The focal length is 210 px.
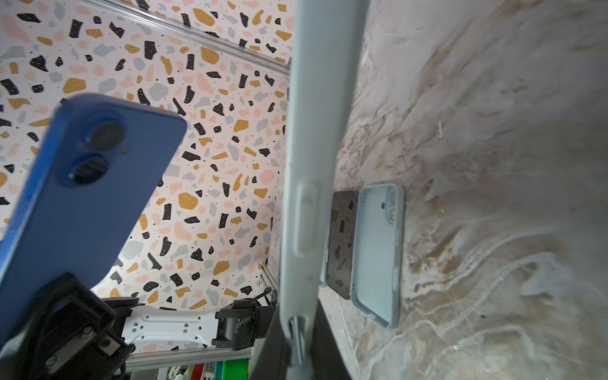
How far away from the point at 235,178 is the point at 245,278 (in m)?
0.358

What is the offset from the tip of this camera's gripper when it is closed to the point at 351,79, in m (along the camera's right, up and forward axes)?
(0.010, 0.069, -0.056)

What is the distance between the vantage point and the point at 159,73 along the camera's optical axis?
0.735 meters

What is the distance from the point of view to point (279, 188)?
76.1 cm

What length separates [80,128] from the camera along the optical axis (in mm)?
84

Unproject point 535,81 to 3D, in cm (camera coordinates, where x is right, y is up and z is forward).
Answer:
(16.5, 7.0, 14.9)

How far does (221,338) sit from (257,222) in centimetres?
42.0

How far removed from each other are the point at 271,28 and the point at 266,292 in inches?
30.88

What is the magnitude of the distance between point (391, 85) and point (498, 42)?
0.396ft

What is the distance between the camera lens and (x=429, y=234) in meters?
0.205

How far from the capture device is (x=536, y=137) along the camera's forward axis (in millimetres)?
144

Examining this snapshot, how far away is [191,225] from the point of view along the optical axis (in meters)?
0.757

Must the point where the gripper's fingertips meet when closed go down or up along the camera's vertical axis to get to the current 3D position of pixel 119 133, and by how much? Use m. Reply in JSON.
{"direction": "up", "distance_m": 0.074}

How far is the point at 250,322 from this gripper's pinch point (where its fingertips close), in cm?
45.0

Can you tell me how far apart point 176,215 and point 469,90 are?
821mm

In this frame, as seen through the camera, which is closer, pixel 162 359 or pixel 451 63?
pixel 451 63

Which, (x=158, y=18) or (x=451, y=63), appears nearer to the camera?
(x=451, y=63)

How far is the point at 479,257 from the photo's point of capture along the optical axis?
165 millimetres

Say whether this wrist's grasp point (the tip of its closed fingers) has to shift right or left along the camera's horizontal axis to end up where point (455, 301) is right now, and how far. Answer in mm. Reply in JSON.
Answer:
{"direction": "right", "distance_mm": 130}

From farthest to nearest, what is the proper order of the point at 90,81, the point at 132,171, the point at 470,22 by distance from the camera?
1. the point at 90,81
2. the point at 470,22
3. the point at 132,171

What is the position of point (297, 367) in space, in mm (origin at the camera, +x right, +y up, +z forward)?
(-1, -54, 68)

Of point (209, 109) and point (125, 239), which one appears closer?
point (125, 239)

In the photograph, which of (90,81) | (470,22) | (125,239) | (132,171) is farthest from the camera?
(90,81)

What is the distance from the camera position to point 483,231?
16.4 centimetres

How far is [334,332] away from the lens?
32.8 centimetres

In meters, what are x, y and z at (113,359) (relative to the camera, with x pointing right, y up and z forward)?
(-0.153, -0.132, 0.175)

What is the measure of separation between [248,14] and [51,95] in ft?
2.110
